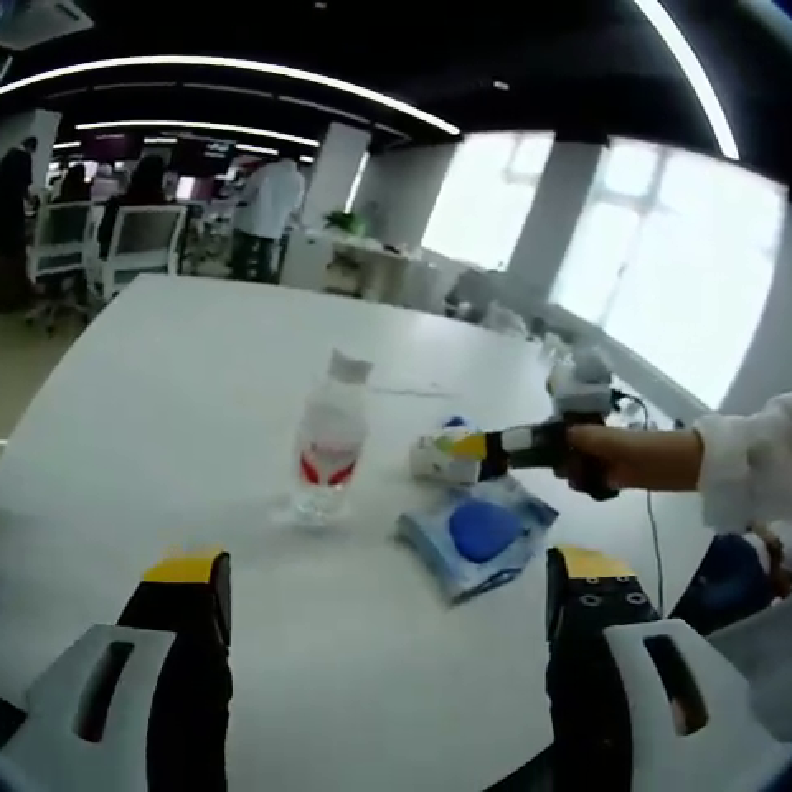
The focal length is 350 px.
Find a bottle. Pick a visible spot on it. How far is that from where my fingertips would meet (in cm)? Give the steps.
Where the fingertips would meet: at (368, 542), depth: about 12.4 cm
Bottle: at (332, 433), depth: about 26.7 cm
Forward = object depth - fingertip depth = 26.7 - 12.4 = 14.3 cm
Right of the fingertips: about -3.0 cm
Down from the fingertips: about -3.1 cm
Total distance = sqrt(forward^2 + right^2 + down^2) = sqrt(14.3^2 + (-3.0)^2 + (-3.1)^2) = 14.9 cm
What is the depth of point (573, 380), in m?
0.325
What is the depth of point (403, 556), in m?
0.327
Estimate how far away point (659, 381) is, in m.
1.832
